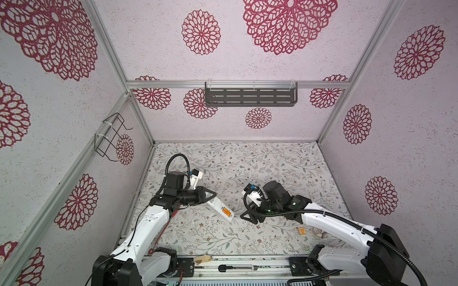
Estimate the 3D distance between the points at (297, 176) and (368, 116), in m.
0.457
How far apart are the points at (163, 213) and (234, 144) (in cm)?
77.2
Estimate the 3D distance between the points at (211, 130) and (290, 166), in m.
0.571
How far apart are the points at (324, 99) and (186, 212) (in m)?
1.012
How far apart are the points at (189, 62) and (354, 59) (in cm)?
80.7
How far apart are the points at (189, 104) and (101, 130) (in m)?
0.476
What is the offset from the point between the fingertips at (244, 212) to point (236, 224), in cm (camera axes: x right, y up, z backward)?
-3.1, -9.1, -9.6
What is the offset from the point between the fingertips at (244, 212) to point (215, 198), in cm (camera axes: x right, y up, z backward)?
-12.8, 6.2, 1.3
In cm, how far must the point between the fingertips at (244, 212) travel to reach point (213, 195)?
15.4
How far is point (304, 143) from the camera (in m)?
1.237
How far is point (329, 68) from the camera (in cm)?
90.0
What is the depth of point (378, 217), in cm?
80.4
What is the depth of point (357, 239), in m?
0.444
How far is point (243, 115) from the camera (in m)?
1.126
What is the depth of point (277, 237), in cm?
83.6
